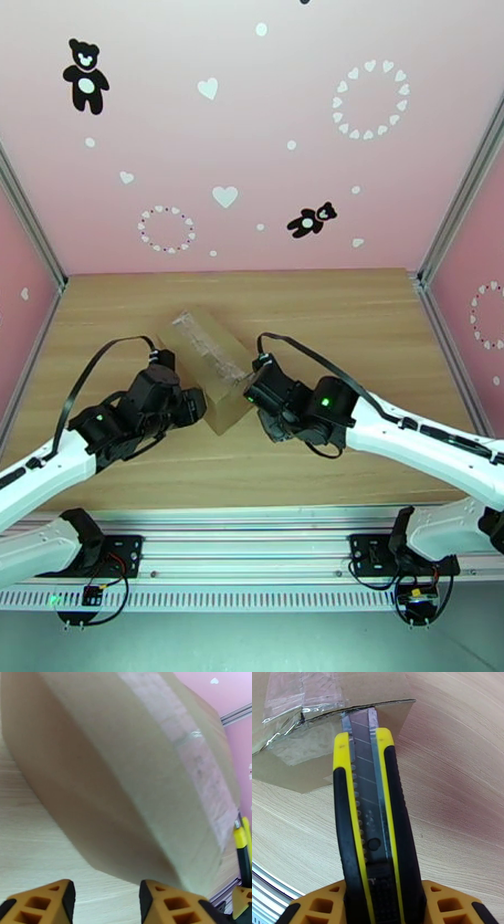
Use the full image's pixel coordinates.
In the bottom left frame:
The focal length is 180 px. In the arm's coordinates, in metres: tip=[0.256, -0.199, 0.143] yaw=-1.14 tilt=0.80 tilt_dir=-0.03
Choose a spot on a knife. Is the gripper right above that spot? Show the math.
Knife: at (244, 849)
Where the gripper would land: (62, 859)
Offset right in the picture ≈ 0.131 m
Offset up in the picture ≈ 0.007 m
Picture right, in the arm's axes = (cos(yaw), sin(yaw)) = (cos(-1.14), sin(-1.14)) = (0.418, -0.909)
Picture up, in the arm's axes = (-sin(yaw), cos(yaw)) = (0.909, 0.418)
Move = offset right × picture right + offset up × picture up = 0.131 × (0.418, -0.909) + 0.007 × (0.909, 0.418) = (0.061, -0.116) m
Goal = tip + move = (0.256, -0.199) + (0.061, -0.116) = (0.317, -0.315) m
Distance to move = √(0.061² + (-0.116)²) = 0.131 m
Lined up (within 0.02 m)? 0.131 ≥ 0.02, so no
